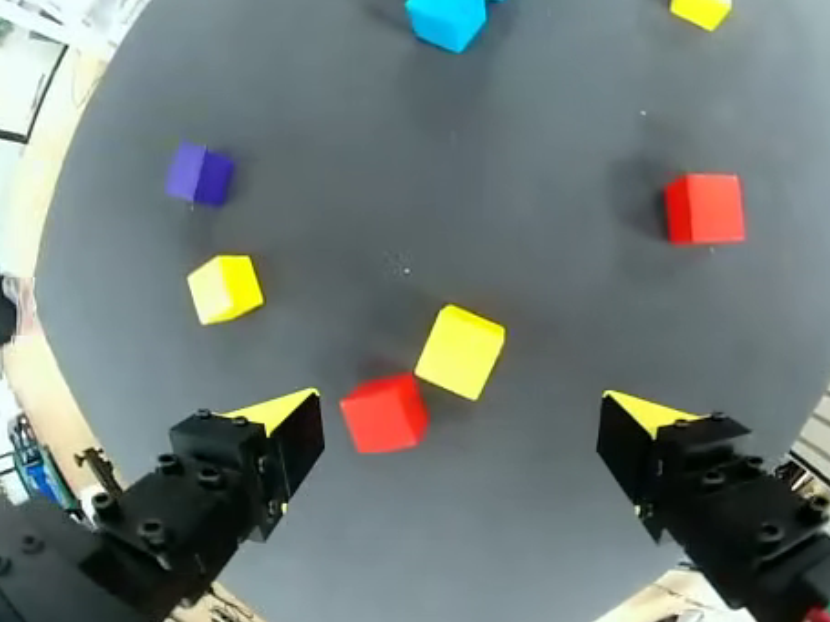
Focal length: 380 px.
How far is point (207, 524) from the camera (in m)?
0.043
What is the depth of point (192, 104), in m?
0.218
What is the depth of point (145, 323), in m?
0.224
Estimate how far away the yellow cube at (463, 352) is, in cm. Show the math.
Real size ≈ 3.0 cm
Opposite edges: (428, 337), (493, 366)
Size in the image = √((493 − 428)² + (366 − 337)²) = 71 px
Depth = focal length × real size ÷ size in the image = 380 × 3.0 ÷ 71 = 16.1 cm
